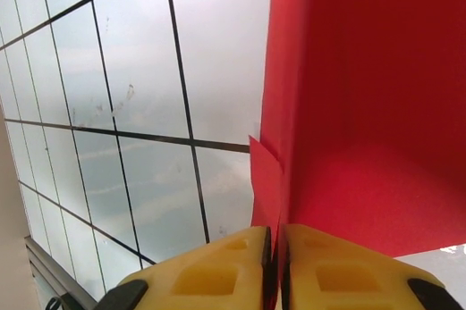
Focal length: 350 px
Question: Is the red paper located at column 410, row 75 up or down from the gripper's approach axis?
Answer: Up.

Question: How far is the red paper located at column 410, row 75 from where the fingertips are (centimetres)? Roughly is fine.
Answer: Roughly 6 cm.

